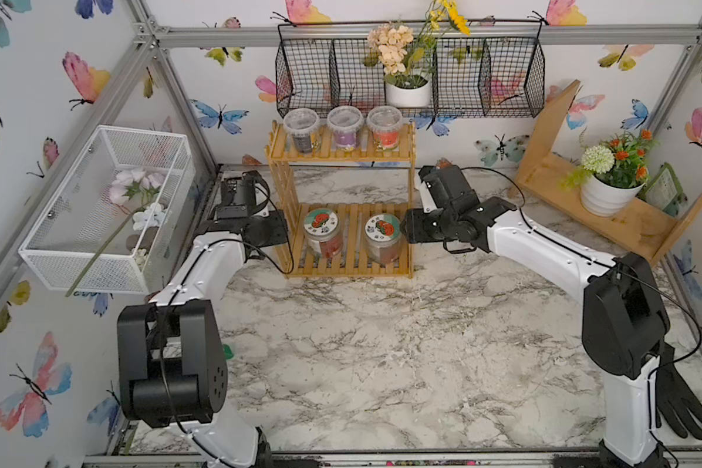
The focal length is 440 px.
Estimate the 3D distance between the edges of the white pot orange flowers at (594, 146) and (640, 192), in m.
0.140
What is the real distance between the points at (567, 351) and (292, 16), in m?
0.912
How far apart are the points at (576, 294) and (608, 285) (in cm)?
4.0
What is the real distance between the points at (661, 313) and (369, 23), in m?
0.726
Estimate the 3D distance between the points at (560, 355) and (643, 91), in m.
0.663
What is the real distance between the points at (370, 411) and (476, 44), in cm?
77.8
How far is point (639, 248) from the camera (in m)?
0.981
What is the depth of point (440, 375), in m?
0.874
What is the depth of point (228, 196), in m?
0.725
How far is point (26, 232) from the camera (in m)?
0.601
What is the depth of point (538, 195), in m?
1.112
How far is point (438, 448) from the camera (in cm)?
79.8
